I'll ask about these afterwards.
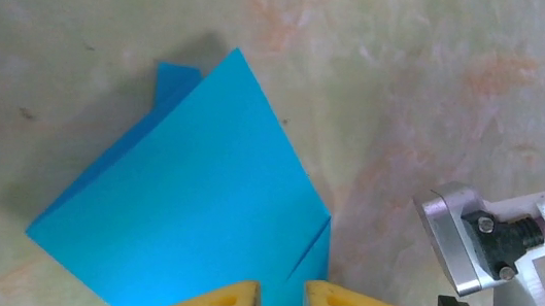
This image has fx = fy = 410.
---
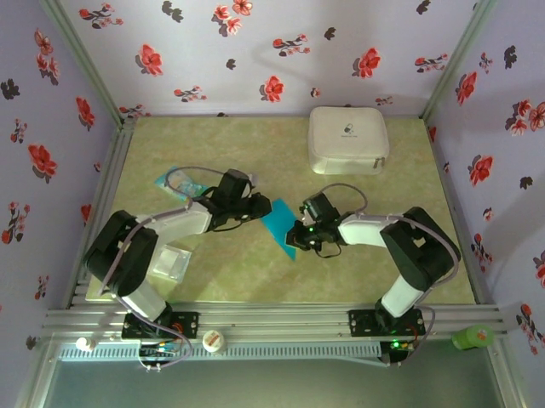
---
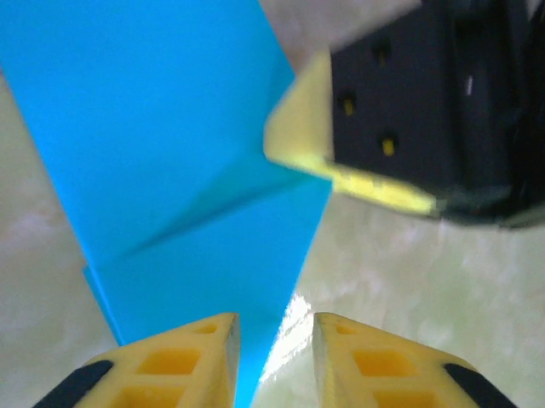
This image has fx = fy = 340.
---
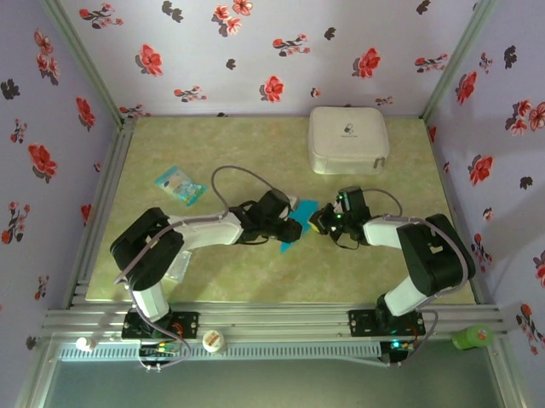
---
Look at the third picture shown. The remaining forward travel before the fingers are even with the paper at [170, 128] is 5.9 cm.
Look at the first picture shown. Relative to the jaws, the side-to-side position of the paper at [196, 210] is 3.3 cm left.
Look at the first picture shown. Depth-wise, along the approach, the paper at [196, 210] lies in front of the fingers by 5.4 cm.
